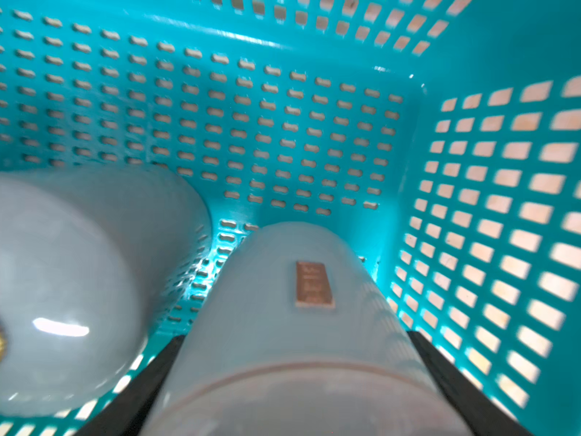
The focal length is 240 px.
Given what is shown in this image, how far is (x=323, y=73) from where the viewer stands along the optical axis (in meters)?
0.15

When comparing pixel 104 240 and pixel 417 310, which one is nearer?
pixel 104 240

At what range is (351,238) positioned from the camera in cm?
16.9

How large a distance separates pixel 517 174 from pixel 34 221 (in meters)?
0.17

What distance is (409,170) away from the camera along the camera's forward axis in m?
0.16

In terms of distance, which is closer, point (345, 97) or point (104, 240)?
point (104, 240)

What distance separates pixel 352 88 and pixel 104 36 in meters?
0.14

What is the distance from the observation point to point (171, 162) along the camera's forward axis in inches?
6.01

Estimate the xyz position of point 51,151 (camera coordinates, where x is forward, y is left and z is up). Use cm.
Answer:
(14.9, 14.5, 3.8)

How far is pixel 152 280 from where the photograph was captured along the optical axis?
0.297 feet

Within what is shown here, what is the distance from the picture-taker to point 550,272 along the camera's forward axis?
8.7cm

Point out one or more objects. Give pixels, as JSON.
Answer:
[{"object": "canister", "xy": [283, 302]}]

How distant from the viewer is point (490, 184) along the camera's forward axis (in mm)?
110

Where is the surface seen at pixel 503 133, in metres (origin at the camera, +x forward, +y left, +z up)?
(0.106, -0.094, 0.035)

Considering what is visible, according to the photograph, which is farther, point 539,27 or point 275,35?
point 275,35

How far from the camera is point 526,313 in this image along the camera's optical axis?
93 millimetres

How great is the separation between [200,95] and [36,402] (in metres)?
0.14

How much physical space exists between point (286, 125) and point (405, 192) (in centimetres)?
8.7
